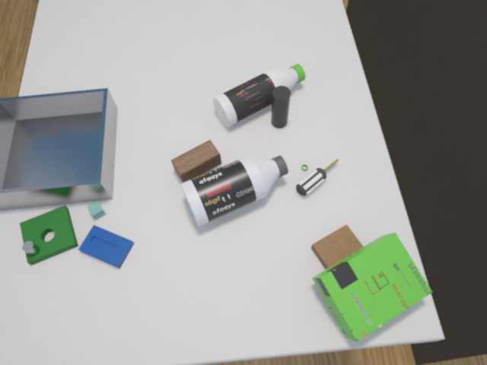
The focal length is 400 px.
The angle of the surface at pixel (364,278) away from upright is 74 deg.
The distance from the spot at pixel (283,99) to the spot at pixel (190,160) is 0.17 metres.
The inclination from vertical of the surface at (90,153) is 90 deg.
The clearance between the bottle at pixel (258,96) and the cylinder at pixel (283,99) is 0.01 metres.
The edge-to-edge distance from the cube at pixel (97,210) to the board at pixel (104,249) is 0.01 metres.
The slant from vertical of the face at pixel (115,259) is 89 deg.
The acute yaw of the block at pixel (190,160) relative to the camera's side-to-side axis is 32 deg.
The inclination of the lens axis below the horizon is 62 deg.
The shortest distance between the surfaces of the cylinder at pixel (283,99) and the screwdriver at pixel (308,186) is 0.10 metres.
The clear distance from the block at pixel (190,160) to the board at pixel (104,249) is 0.11 metres.
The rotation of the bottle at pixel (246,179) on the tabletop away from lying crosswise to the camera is 25 deg.
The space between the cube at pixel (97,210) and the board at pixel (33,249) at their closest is 0.03 metres.
